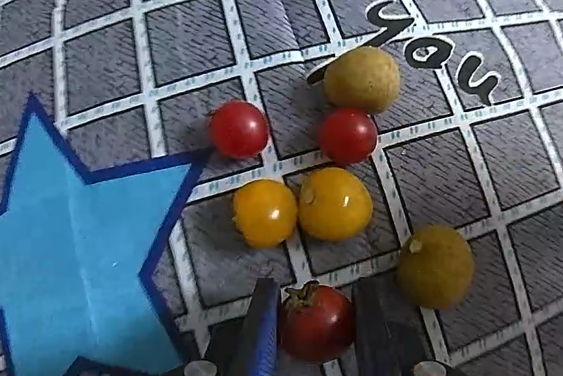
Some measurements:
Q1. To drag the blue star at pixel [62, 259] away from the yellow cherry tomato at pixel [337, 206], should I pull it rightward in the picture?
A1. No

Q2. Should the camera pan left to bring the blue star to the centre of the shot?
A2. Yes

